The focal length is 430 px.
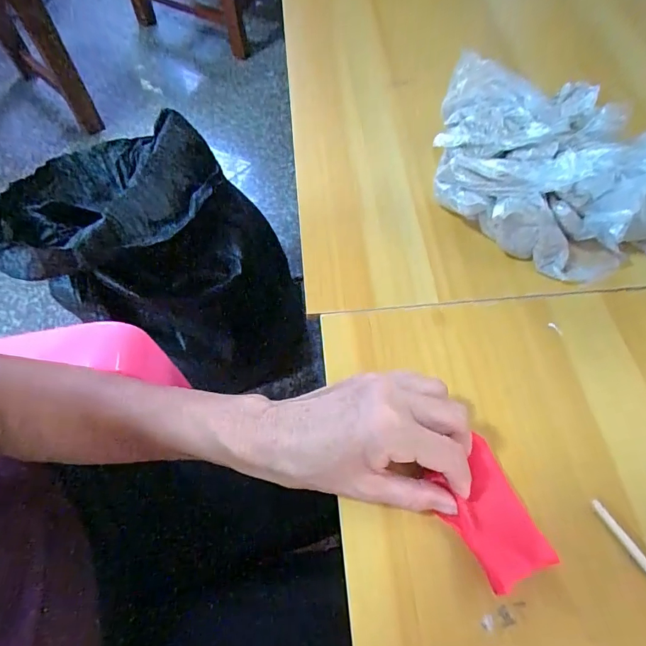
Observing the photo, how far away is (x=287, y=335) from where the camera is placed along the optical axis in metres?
0.678

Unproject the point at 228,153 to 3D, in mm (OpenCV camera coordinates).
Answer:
(-291, -523, 1321)

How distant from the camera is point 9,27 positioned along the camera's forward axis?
4.248 ft

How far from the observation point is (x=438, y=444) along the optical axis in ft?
0.785

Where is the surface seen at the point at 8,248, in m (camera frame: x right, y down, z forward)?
(-0.344, -0.082, 0.474)

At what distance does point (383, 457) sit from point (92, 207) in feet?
2.014

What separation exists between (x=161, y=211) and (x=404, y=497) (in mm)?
467

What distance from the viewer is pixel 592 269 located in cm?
36.4

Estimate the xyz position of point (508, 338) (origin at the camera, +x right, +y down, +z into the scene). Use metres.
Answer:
(0.144, 0.012, 0.335)

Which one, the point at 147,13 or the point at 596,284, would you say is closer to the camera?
the point at 596,284

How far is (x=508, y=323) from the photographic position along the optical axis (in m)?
0.340

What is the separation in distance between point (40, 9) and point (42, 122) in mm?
307

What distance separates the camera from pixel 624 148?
13.97 inches

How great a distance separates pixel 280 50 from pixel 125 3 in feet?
1.997

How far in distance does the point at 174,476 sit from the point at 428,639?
216 mm

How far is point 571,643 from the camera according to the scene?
24.1cm

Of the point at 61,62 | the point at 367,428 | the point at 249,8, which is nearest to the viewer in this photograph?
the point at 367,428

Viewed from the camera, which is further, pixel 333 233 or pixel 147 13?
pixel 147 13

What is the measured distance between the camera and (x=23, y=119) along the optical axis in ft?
4.423

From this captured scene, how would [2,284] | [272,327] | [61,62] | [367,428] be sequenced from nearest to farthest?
[367,428], [272,327], [2,284], [61,62]

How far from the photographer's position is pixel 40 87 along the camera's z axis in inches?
53.80

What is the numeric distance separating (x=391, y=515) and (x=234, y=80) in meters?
1.739

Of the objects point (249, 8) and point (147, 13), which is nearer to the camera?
point (249, 8)
